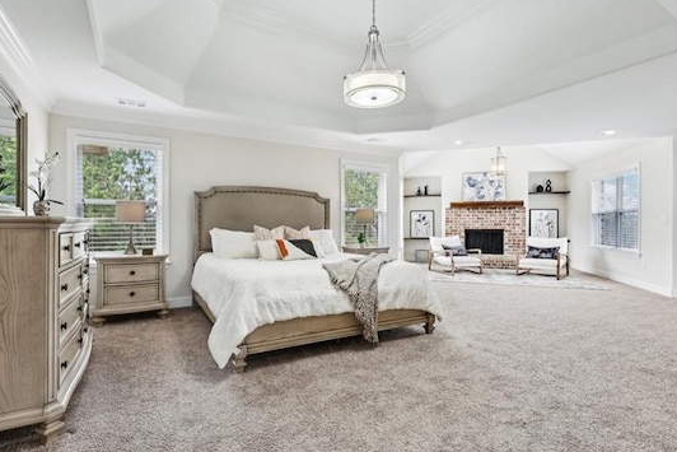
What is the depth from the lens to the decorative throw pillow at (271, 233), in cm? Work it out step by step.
Edges: (254, 232), (284, 232)
Actual span across the line of sight ≈ 38.4 cm
Apparent span = 284 − 254 = 30 px
Focal length ≈ 370 px
Distance = focal length × actual span ÷ apparent span = 370 × 38.4 ÷ 30 = 473.6 cm
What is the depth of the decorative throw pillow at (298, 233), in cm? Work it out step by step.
Edges: (283, 232), (311, 232)
Actual span across the line of sight ≈ 36.5 cm
Apparent span = 311 − 283 = 28 px
Distance = focal length × actual span ÷ apparent span = 370 × 36.5 ÷ 28 = 482.3 cm
